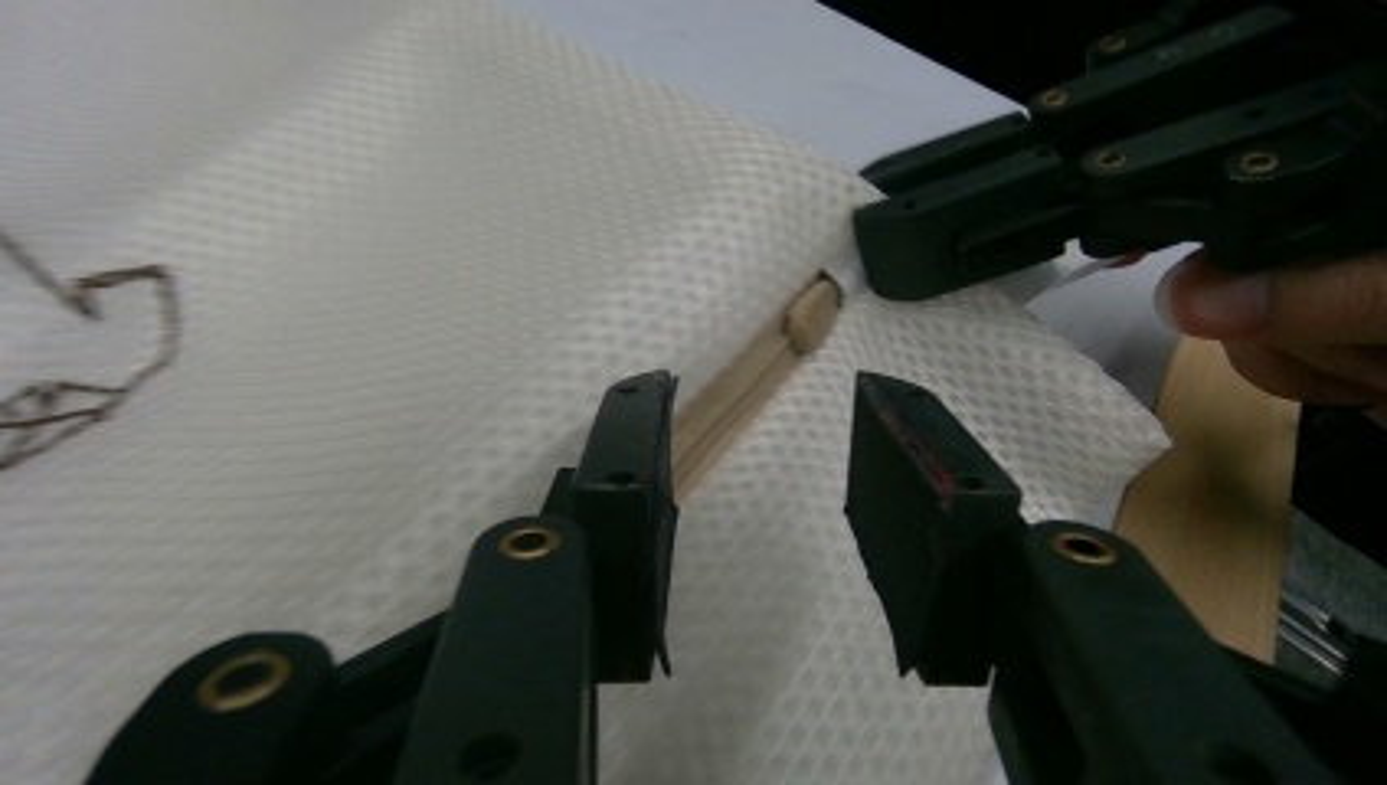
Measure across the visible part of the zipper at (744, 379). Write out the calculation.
Real span ~ 1.0 cm
Endpoints: (728, 365), (767, 399)
Span in pixels = sqrt((767 - 728)**2 + (399 - 365)**2) = 52 px
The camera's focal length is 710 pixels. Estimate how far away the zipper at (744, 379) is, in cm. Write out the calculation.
Depth = focal length * real span / span in pixels = 710 * 1.0 / 52 = 13.7 cm
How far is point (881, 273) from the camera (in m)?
0.150
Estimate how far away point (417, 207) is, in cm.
19.0
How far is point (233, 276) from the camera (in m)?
0.172
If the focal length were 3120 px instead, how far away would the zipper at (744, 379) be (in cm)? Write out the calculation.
Depth = focal length * real span / span in pixels = 3120 * 1.0 / 52 = 60.0 cm
